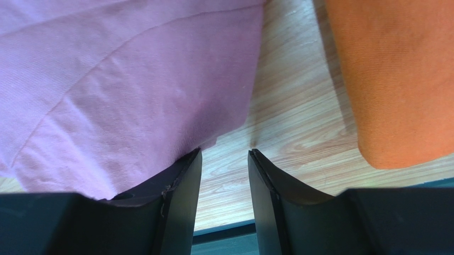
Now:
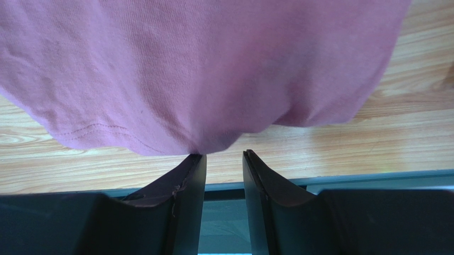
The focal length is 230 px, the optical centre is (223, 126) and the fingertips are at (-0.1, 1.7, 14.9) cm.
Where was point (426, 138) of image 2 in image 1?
[367, 167]
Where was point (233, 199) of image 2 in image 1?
[239, 236]
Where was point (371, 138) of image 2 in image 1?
[318, 176]
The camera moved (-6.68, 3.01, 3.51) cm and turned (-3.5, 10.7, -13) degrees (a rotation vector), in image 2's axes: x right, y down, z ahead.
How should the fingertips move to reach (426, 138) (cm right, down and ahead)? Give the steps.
Same point in image 1: (367, 167)
Lens distortion: small
With the camera's turn undone = (367, 167) rotated by (3.5, -10.7, 13) degrees = (302, 173)
Parallax in x = 302 - 426 = -124 px
Pixels from centre = 302 - 223 = 79 px
Depth = (focal length * move right - pixels from centre * move ahead) / parallax = (230 * (-6.68) - 79 * 3.51) / (-124) = (-1536.4 - 277.29) / (-124) = -1813.69 / (-124) = 14.6 cm
Right of the camera: about 13.1 cm
Down from the camera: about 0.8 cm
Offset = (right, down, depth) - fingertips = (13.1, 0.8, 14.6) - (-0.1, 1.7, 14.9) = (13.2, -0.9, -0.3) cm
If I closed now, would that point be between the fingertips? no
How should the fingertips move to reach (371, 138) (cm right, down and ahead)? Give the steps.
Same point in image 1: (318, 176)
Lens distortion: small
With the camera's turn undone = (318, 176) rotated by (3.5, -10.7, 13) degrees = (259, 173)
Parallax in x = 259 - 371 = -112 px
Pixels from centre = 259 - 223 = 36 px
Depth = (focal length * move right - pixels from centre * move ahead) / parallax = (230 * (-6.68) - 36 * 3.51) / (-112) = (-1536.4 - 126.36) / (-112) = -1662.76 / (-112) = 14.8 cm
Right of the camera = (x - centre x) * depth / focal length = (371 - 223) * 14.8 / 230 = 9.5 cm
Down from the camera = (y - centre y) * depth / focal length = (138 - 126) * 14.8 / 230 = 0.8 cm
Offset = (right, down, depth) - fingertips = (9.5, 0.8, 14.8) - (-0.1, 1.7, 14.9) = (9.6, -0.9, -0.1) cm
If I closed now, would that point be between the fingertips? no
